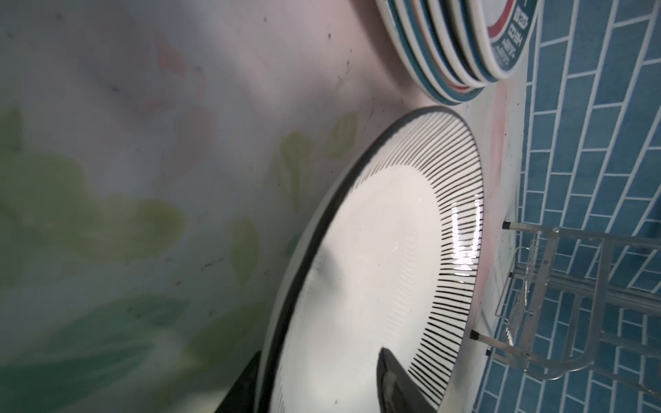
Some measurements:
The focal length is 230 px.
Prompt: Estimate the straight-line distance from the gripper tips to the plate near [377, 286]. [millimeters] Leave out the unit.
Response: 64

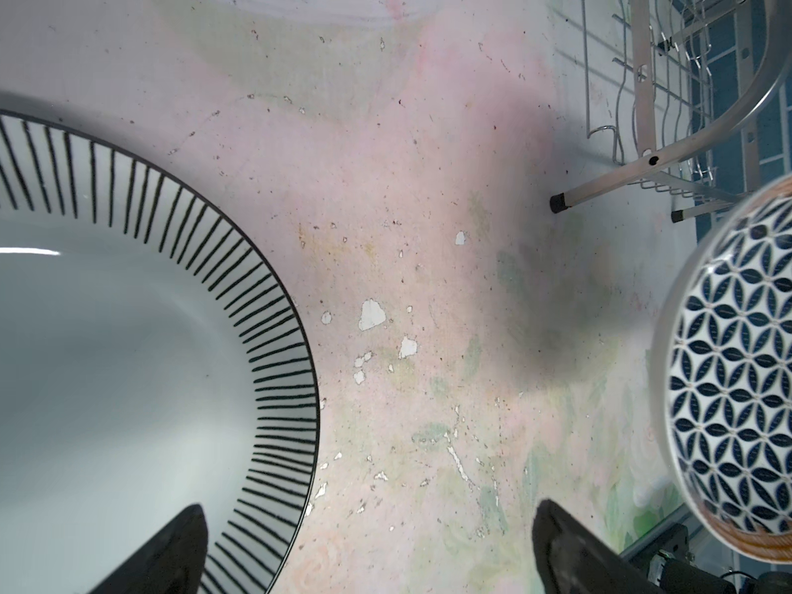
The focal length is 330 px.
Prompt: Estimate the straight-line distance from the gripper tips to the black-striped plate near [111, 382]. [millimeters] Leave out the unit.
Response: 122

